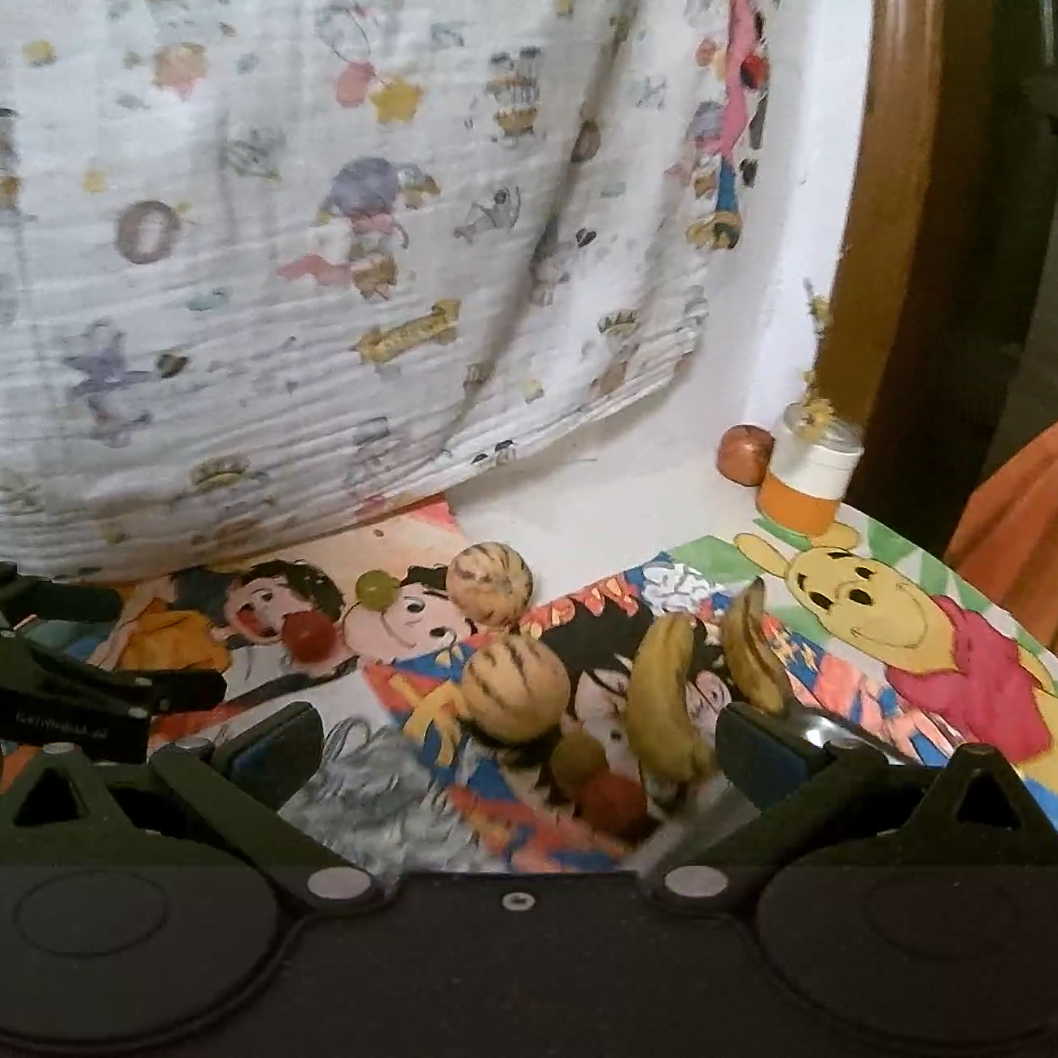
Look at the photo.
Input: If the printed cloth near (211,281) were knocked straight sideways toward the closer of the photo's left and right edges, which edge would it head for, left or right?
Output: left
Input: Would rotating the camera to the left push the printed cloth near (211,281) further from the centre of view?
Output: no
